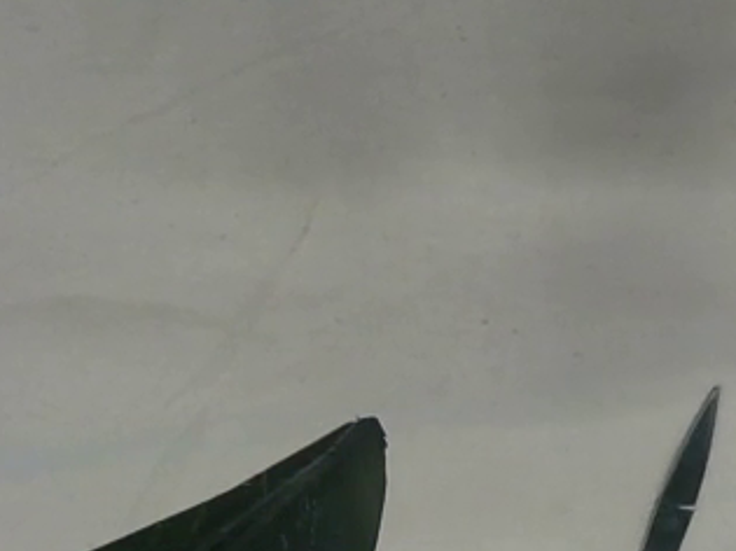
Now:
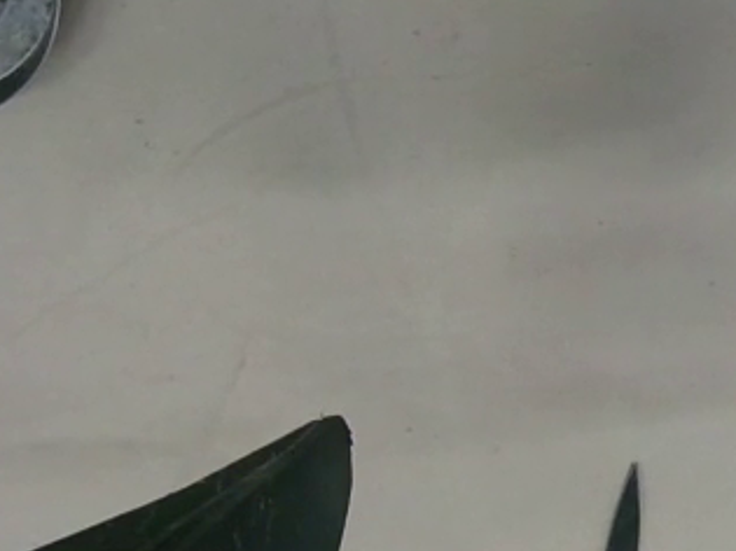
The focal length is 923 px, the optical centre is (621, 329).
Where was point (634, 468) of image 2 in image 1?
[715, 393]
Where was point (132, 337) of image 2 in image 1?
[184, 183]
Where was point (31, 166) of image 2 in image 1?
out of view
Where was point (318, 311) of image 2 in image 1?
[404, 173]
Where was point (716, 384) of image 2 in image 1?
out of view
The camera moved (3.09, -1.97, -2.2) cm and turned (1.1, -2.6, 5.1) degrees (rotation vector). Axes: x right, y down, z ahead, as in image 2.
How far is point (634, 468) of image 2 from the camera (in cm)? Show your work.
In image 1: (715, 393)
Lens distortion: small
Without the rotation = (715, 393) rotated by (-1.1, 2.6, -5.1) degrees = (764, 401)
Disparity in x = 764 - 634 = 130 px
Pixels from centre = 764 - 621 = 143 px
Depth = (focal length × move right - pixels from centre × move ahead) / disparity = (923 × 3.09 - 143 × (-2.2)) / 130 = (2852.07 - (-314.6)) / 130 = 3166.67 / 130 = 24.4 cm
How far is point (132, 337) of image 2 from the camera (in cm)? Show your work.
In image 1: (184, 183)
Lens distortion: small
Without the rotation = (184, 183) rotated by (-1.1, 2.6, -5.1) degrees = (225, 241)
Disparity in y = 241 - 337 = -96 px
Pixels from centre = 241 - 329 = -88 px
Depth = (focal length × move down - pixels from centre × move ahead) / disparity = (923 × (-1.97) - (-88) × (-2.2)) / (-96) = (-1818.31 - 193.6) / (-96) = -2011.91 / (-96) = 21.0 cm
